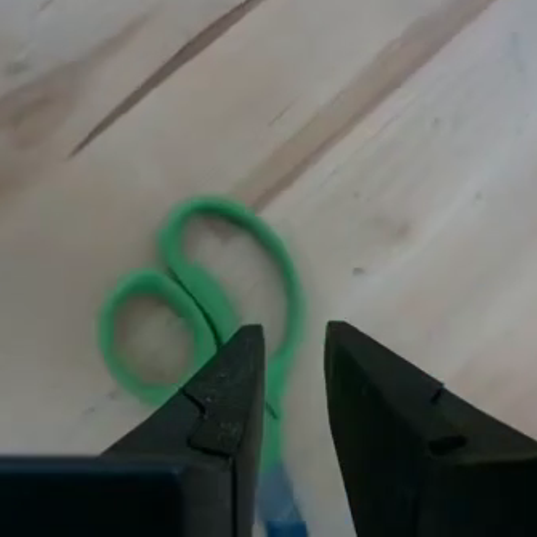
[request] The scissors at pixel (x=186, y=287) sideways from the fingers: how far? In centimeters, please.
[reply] 2.7 centimeters to the left.
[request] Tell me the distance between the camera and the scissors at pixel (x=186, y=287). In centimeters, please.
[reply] About 14.2 centimeters.
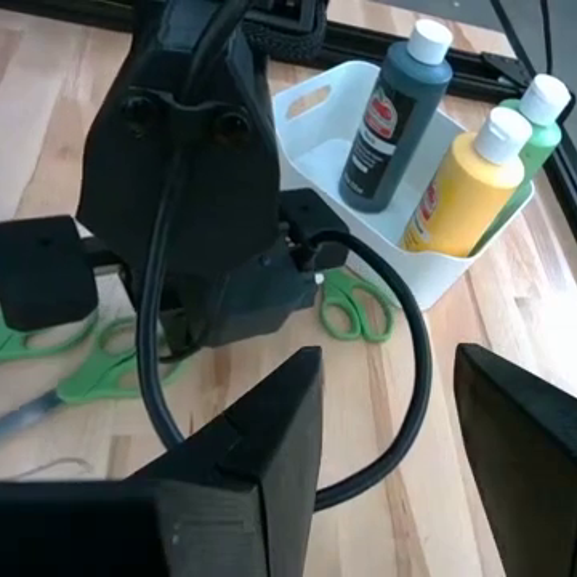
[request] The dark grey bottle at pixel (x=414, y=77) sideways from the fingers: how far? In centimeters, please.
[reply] 3.3 centimeters to the right.
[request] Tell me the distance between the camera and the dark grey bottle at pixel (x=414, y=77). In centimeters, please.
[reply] About 35.7 centimeters.
